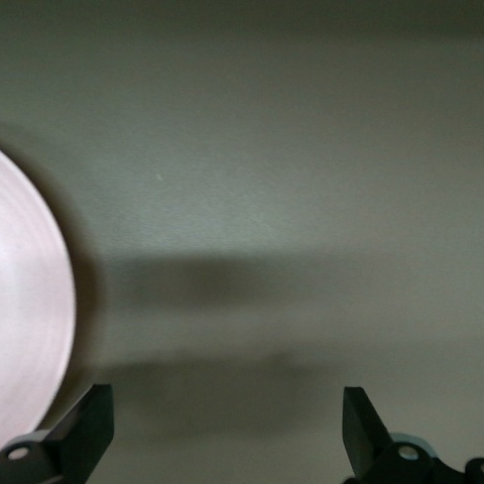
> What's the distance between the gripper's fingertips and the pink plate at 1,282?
5.2 in
